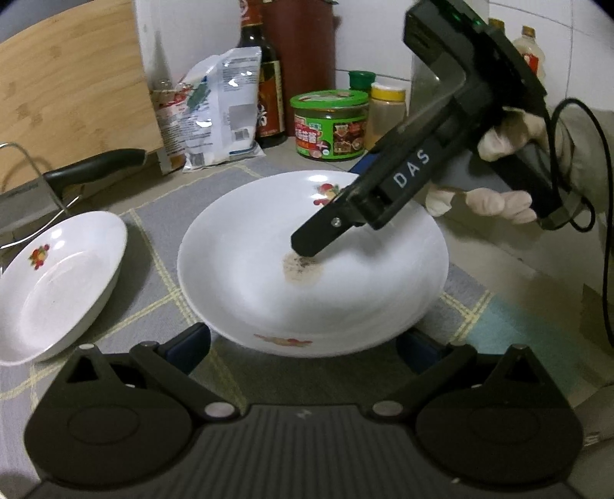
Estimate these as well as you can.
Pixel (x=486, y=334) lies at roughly 16.0 centimetres from the camera.
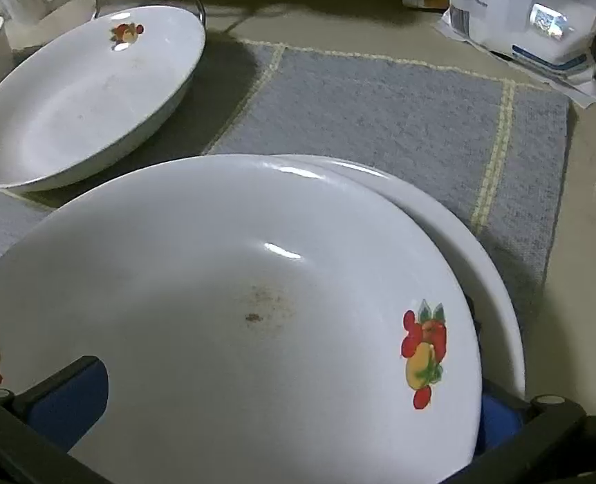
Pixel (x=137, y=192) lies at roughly 18.7 centimetres from the camera.
